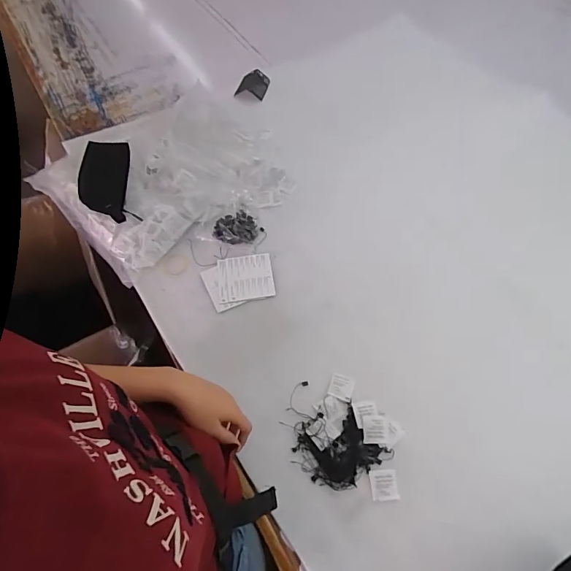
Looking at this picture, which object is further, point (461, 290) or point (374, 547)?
point (461, 290)

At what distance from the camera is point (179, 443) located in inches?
17.94

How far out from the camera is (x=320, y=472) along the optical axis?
0.62 metres

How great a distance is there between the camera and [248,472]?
0.62 m

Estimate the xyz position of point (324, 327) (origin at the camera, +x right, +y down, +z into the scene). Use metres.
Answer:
(0.082, 0.088, 0.848)

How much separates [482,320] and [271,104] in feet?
2.50

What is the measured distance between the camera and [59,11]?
1.38 meters

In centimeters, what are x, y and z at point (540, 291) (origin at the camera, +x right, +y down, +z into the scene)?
(45.2, 1.1, 71.9)

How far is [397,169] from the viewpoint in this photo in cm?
106.1

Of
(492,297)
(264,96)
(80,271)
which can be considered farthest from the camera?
(80,271)

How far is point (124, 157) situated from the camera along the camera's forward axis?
887 millimetres

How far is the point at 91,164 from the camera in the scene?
0.85m

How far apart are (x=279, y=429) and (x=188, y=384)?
0.21m

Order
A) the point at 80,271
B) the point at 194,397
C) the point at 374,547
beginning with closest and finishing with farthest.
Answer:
the point at 194,397 < the point at 374,547 < the point at 80,271

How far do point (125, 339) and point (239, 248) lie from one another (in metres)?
0.37

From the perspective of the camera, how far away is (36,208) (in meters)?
1.15

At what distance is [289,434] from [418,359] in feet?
1.02

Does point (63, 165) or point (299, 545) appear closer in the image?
point (299, 545)

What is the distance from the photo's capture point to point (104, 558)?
232 millimetres

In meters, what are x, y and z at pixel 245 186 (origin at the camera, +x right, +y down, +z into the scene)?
(-0.089, -0.220, 0.903)

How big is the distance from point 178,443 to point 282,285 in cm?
44.9

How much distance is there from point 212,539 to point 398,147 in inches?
37.35

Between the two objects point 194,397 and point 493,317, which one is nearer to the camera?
point 194,397
